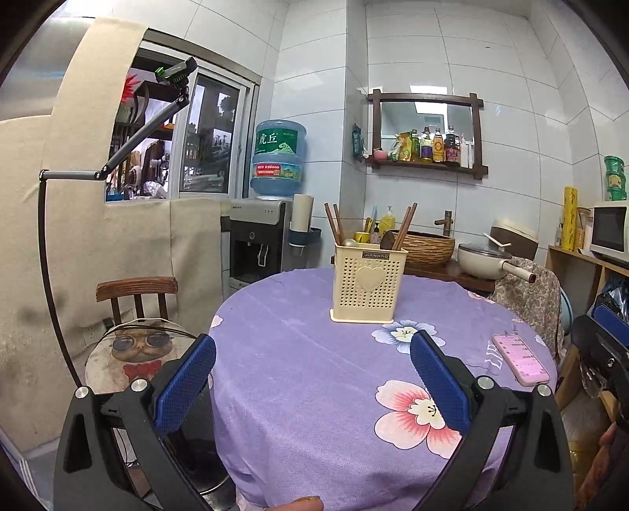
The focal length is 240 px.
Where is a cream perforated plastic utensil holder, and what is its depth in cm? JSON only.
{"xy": [363, 295], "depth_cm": 46.3}
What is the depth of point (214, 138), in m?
1.083
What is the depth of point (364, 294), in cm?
46.2
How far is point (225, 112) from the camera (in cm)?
107.2
